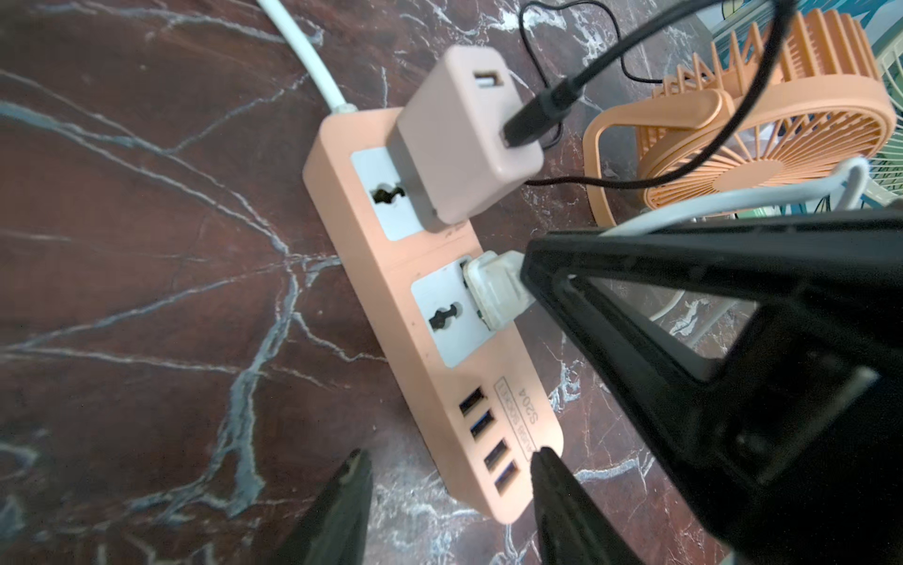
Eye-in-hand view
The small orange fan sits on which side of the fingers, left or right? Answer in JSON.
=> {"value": "right"}
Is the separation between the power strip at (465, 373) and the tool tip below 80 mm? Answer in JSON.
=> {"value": true}
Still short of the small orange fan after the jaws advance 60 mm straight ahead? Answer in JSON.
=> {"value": true}
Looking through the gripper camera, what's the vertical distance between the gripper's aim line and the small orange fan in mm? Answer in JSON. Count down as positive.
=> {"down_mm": -84}
